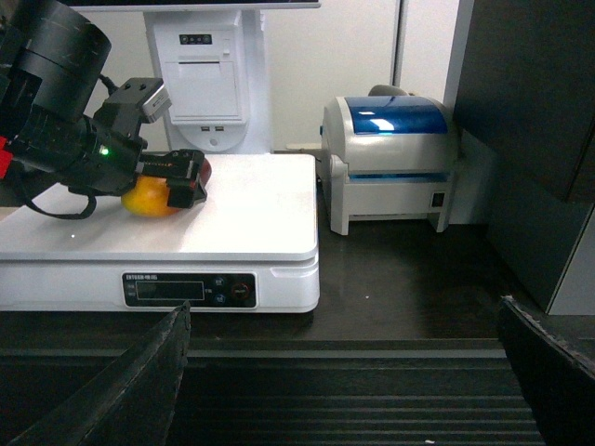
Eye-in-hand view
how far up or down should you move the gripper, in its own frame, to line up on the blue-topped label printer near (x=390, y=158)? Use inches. Down: 3.8 inches.
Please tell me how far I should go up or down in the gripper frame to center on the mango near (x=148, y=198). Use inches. Down: 3.7 inches.
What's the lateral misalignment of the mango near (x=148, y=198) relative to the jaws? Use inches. Left: 6.8 inches.
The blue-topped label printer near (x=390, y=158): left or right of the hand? Right.
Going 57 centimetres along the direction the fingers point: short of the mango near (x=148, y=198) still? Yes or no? No.
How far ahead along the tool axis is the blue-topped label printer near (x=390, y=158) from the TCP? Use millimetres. 405 millimetres.
